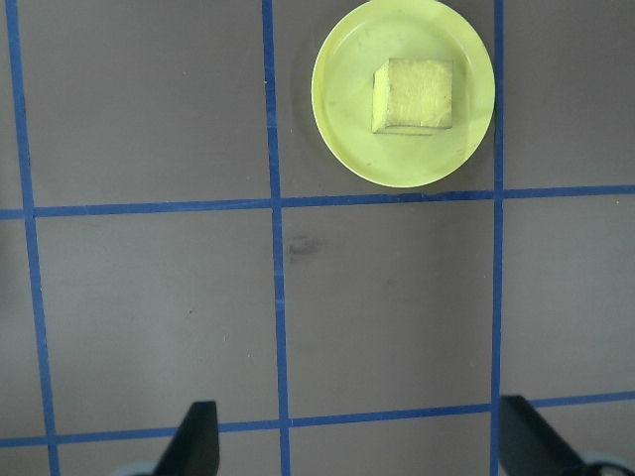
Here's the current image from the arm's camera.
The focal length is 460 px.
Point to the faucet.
This photo doesn't show any faucet.
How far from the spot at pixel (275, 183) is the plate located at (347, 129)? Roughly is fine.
Roughly 4 inches.
